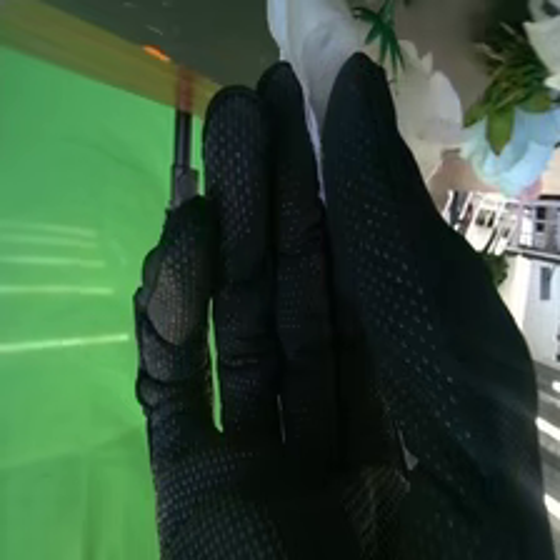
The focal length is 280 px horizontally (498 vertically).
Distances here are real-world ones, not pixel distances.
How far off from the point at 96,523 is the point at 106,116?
2.976 feet

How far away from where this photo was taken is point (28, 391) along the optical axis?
97.6 cm

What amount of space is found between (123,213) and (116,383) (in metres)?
0.387

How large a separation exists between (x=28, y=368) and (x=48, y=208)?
0.321 metres

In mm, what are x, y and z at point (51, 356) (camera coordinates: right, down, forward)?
(-831, 158, 1005)

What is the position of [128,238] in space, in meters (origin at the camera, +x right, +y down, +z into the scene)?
(-0.597, -0.086, 1.090)

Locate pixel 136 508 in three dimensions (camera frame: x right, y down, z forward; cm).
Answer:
(-63.6, 56.4, 121.7)

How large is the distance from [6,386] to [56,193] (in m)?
0.397

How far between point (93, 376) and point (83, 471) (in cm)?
21.8

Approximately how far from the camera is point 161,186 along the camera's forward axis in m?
1.111

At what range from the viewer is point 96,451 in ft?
3.654

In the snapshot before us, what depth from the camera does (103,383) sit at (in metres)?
1.104

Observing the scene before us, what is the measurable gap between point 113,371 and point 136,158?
0.482m

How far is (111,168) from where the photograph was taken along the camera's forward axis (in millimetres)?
1032

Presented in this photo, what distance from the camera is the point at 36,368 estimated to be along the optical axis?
0.983 m

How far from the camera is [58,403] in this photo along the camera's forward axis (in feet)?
3.380

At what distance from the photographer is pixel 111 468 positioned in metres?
1.149

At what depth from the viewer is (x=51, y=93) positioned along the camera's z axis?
3.042 feet
